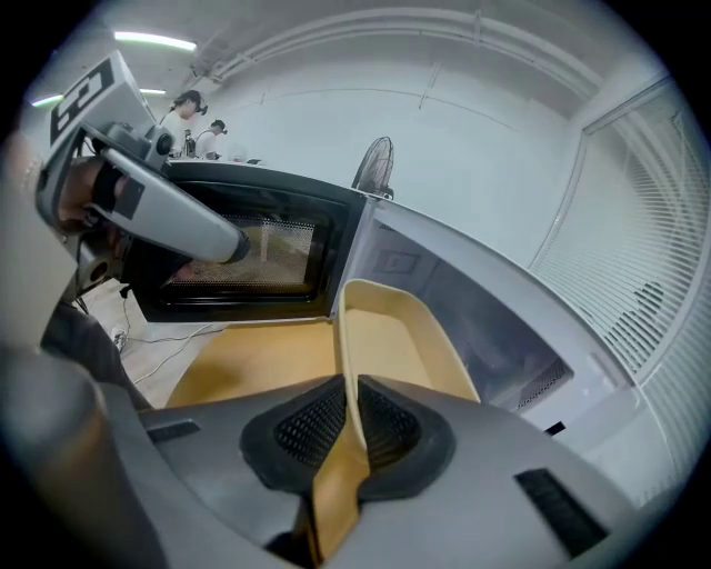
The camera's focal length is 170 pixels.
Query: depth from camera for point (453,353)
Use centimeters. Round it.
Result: Depth: 15 centimetres.
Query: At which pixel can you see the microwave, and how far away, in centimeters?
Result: (501,323), 30 centimetres
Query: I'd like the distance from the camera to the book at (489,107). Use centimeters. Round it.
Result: I can't find the book in this picture.
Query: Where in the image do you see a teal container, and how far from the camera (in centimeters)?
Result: I can't see the teal container here.
